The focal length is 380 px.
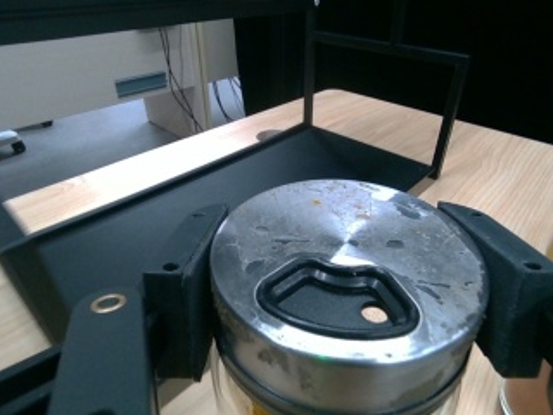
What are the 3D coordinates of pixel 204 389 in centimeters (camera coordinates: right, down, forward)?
(-4.4, 11.2, 23.2)

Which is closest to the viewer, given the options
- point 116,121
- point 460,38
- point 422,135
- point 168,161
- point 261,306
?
point 261,306

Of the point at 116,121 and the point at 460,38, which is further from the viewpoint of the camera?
the point at 116,121

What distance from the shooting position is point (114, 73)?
1487mm

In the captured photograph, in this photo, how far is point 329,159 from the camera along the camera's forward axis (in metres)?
0.466

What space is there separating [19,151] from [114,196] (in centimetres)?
189.3

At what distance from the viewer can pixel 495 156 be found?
0.504 m

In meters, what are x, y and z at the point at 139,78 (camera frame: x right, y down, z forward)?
(-0.561, -0.528, 1.559)

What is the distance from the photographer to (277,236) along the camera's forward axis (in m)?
0.083

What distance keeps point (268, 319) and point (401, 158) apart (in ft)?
1.443

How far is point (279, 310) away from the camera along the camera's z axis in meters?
0.065

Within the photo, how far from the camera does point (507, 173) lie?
0.463 m

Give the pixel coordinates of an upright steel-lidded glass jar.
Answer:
[346,289]

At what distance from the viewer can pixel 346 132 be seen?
566 millimetres

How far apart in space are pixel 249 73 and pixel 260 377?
1.526 metres

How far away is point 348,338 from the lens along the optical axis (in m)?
0.060

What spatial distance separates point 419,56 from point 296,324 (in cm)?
40.0

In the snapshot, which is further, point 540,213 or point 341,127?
point 341,127
